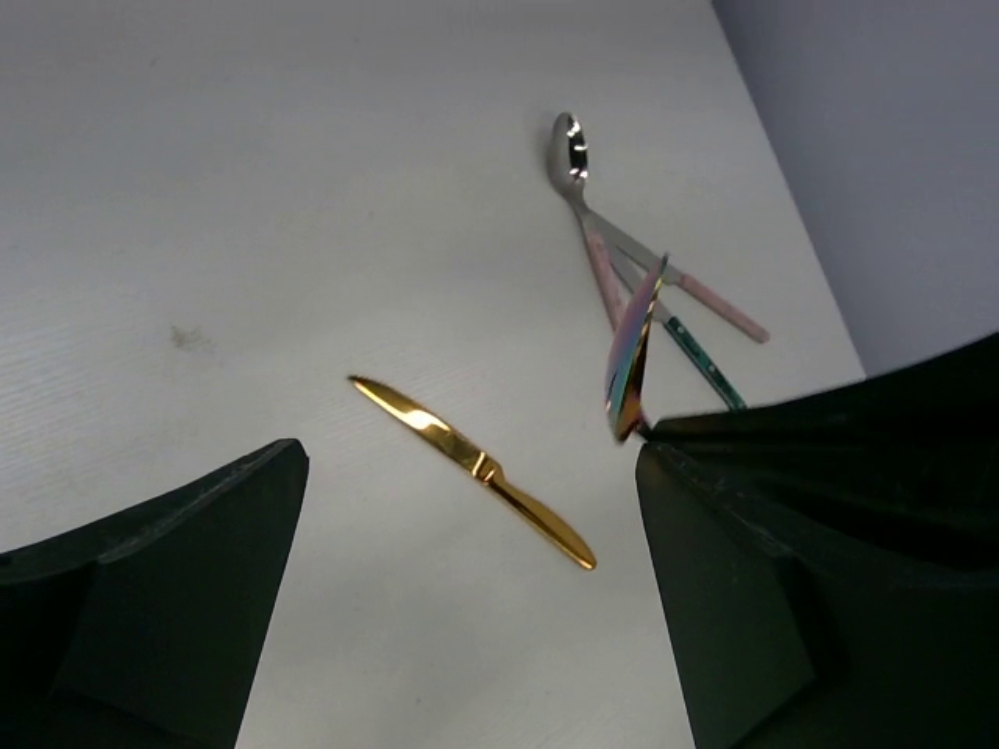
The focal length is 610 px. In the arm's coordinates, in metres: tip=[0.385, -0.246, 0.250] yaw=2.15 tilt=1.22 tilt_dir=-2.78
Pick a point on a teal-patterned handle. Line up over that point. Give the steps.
Teal-patterned handle: pixel (698, 364)
Spot straight below the gripper: (269, 509)
Offset right in the image ≈ 0.336 m
Offset up in the image ≈ 0.136 m
Image right, in the arm's axes = (cos(yaw), sin(yaw)) = (cos(2.15), sin(2.15)) = (-0.547, 0.837)
Image up, in the arm's axes = (-sin(yaw), cos(yaw)) = (-0.837, -0.547)
Move = offset right · image right + offset up · image up = 0.336 · (-0.547, 0.837) + 0.136 · (-0.837, -0.547) = (-0.298, 0.207) m
New position = tip + move = (0.385, -0.246) + (-0.298, 0.207) = (0.087, -0.039) m
Distance to move = √((-0.298)² + 0.207²) = 0.363 m
Lined up before moving (within 0.02 m)? 0.363 ≥ 0.02, so no
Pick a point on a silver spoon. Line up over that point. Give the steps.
Silver spoon: pixel (570, 156)
Spot straight below the gripper: (269, 509)
Offset right in the image ≈ 0.186 m
Offset up in the image ≈ 0.274 m
Image right, in the arm's axes = (cos(yaw), sin(yaw)) = (cos(2.15), sin(2.15)) = (-0.547, 0.837)
Image up, in the arm's axes = (-sin(yaw), cos(yaw)) = (-0.837, -0.547)
Move = offset right · image right + offset up · image up = 0.186 · (-0.547, 0.837) + 0.274 · (-0.837, -0.547) = (-0.331, 0.006) m
New position = tip + move = (0.385, -0.246) + (-0.331, 0.006) = (0.054, -0.240) m
Distance to move = √((-0.331)² + 0.006²) = 0.331 m
Lined up before moving (within 0.02 m)? 0.331 ≥ 0.02, so no
